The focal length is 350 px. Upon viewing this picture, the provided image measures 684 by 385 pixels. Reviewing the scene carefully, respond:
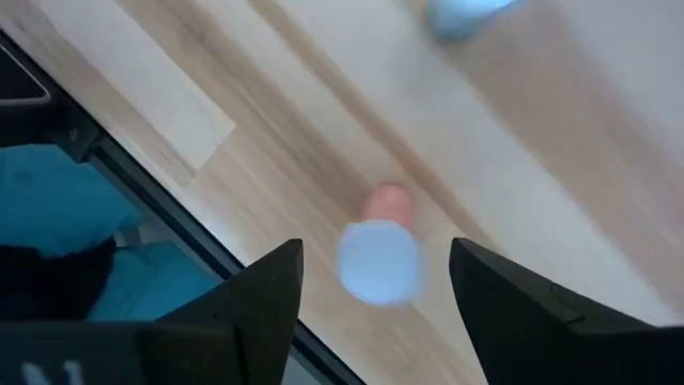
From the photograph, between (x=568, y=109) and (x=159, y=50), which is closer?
(x=568, y=109)

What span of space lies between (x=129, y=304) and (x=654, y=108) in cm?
27.6

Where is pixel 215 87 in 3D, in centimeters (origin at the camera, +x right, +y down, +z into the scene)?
(-6.0, -5.0, 16.1)

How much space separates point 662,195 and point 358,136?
12.7cm

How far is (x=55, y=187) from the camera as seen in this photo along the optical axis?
18.9cm

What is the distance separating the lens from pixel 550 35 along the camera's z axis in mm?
132

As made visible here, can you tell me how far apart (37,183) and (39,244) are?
0.040 meters

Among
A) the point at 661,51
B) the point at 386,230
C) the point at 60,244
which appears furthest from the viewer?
the point at 60,244

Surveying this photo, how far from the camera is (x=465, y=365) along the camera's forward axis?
0.180m

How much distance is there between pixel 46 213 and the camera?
19.5 cm

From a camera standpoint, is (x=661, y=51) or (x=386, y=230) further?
(x=661, y=51)

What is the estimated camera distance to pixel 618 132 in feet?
0.450

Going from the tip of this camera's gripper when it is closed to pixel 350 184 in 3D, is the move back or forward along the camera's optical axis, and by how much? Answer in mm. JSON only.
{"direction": "forward", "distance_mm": 54}

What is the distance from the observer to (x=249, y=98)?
0.524 ft

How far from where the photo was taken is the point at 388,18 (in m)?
0.140

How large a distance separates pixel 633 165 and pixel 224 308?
0.161 m

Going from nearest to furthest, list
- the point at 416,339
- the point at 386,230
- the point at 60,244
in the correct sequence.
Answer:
the point at 386,230
the point at 416,339
the point at 60,244

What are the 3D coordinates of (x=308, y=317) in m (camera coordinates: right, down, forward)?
(-0.020, 0.065, 0.188)

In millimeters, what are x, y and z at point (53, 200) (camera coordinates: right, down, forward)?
(-162, 3, 192)

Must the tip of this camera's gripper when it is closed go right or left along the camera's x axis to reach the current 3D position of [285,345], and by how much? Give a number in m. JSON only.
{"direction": "left", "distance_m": 0.025}

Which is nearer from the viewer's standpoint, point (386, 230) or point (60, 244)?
point (386, 230)

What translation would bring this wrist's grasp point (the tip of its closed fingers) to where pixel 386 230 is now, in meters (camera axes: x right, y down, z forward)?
(0.002, -0.008, -0.006)

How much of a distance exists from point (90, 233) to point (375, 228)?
18.1cm

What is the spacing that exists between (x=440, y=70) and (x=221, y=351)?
0.131 metres

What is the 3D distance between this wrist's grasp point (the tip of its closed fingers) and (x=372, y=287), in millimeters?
10

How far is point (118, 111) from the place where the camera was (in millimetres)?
174

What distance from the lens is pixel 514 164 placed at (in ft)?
0.484
